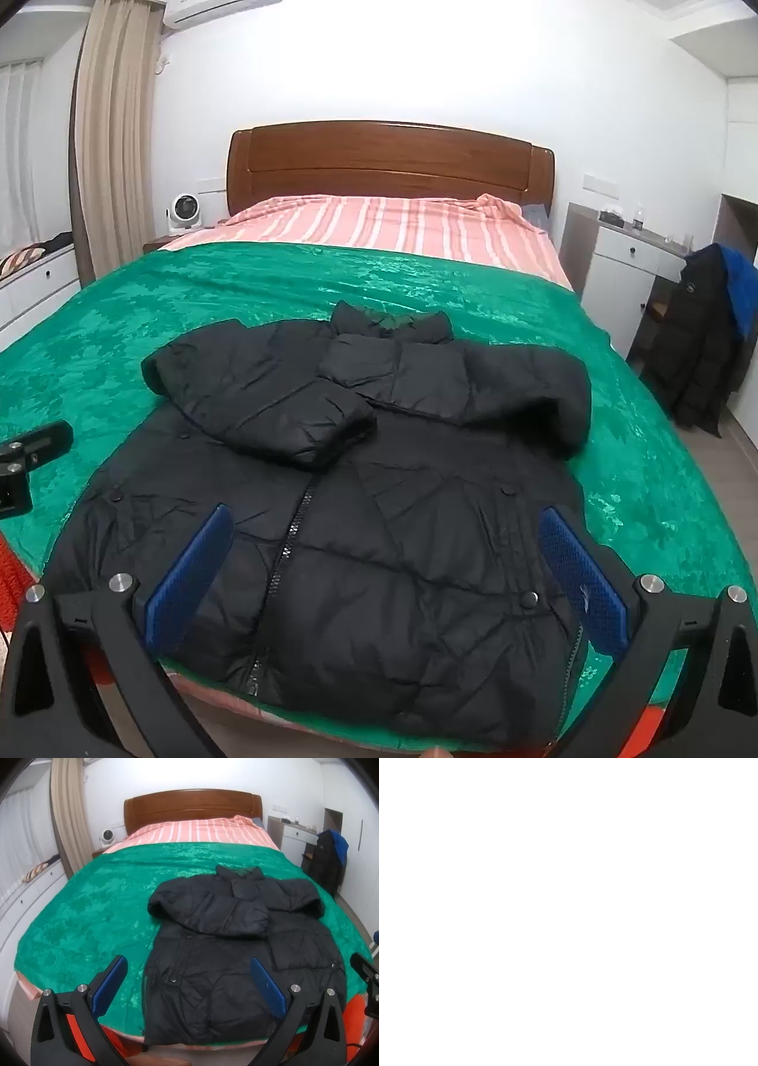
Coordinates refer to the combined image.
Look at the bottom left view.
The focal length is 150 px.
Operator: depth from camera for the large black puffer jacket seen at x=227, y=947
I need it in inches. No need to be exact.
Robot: 13 in
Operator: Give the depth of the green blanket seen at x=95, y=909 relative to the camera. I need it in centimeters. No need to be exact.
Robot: 50 cm
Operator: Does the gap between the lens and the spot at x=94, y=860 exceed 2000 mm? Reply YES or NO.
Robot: NO
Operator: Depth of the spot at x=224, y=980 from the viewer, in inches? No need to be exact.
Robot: 10 in
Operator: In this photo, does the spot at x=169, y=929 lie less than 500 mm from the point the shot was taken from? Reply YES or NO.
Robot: YES
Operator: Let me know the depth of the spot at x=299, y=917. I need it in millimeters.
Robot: 369 mm
